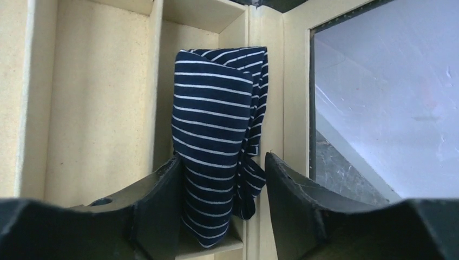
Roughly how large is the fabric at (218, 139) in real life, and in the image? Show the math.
True size ≈ 11.3 cm
Opposite edges: (215, 243), (221, 49)
Size in pixels = √((221 - 215)² + (243 - 49)²) = 194 px
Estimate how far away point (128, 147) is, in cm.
15.6
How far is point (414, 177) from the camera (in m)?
0.29
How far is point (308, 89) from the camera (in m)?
0.15
